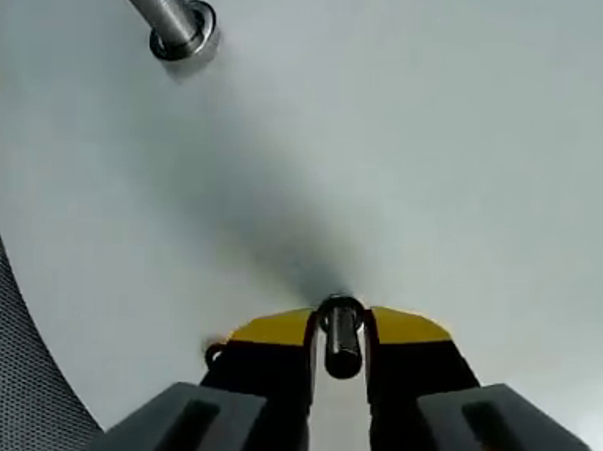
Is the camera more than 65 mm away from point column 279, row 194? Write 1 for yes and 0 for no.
1

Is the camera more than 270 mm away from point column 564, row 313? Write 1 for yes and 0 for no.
0

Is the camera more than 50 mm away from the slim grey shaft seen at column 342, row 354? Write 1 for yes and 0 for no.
1

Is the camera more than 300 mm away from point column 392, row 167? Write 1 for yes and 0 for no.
0

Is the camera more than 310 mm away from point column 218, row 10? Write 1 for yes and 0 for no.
0

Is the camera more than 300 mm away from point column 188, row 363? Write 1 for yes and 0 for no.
0

